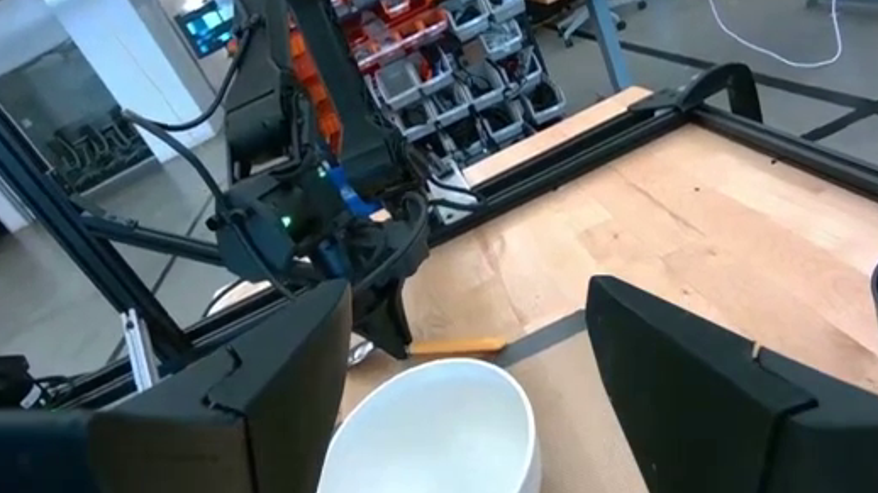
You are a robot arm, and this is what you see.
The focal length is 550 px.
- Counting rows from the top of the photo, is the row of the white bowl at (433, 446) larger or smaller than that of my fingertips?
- Larger.
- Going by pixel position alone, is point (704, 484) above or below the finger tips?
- Below.
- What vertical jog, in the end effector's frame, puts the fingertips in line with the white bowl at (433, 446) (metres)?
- 0.258 metres down.
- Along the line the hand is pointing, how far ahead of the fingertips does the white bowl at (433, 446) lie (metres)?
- About 0.225 metres.
